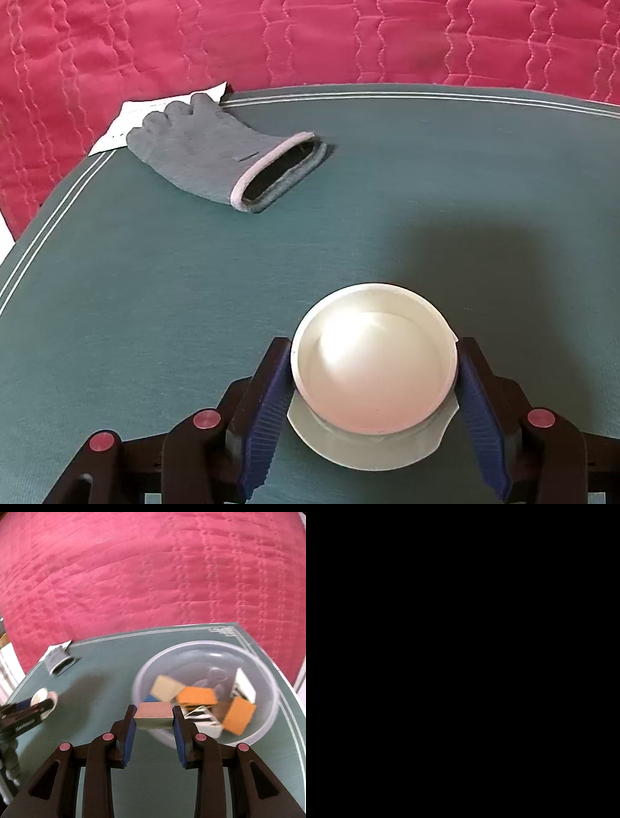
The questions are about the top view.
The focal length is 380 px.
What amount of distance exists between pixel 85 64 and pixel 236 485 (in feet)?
1.689

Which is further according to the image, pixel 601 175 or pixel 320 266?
pixel 601 175

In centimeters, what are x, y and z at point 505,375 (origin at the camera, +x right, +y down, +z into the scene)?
(8.1, 5.4, 13.9)

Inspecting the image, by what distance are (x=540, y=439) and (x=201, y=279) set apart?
0.589 ft

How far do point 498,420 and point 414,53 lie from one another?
0.385 meters

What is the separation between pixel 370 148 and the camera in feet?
0.915

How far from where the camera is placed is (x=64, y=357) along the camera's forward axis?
6.84 inches

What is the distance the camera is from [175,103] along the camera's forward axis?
0.344 meters

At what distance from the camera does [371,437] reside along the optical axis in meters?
0.095

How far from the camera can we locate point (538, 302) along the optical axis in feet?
0.528

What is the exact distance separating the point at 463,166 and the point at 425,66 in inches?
7.12

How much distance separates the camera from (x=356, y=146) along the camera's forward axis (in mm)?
284

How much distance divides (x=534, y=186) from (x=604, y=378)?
0.149 m

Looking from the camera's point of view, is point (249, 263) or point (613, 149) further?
point (613, 149)

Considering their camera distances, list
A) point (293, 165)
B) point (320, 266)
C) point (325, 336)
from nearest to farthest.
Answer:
point (325, 336), point (320, 266), point (293, 165)

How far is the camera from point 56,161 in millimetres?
480

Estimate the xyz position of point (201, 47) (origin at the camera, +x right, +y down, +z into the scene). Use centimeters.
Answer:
(-13.1, -22.7, 37.3)

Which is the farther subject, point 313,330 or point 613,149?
point 613,149

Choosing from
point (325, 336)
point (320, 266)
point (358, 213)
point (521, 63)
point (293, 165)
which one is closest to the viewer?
point (325, 336)

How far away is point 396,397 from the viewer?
3.88 inches

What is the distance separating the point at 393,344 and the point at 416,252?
99 millimetres

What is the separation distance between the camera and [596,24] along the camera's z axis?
0.920 feet

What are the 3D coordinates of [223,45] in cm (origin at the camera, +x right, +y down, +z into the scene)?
(-10.4, -22.6, 37.0)
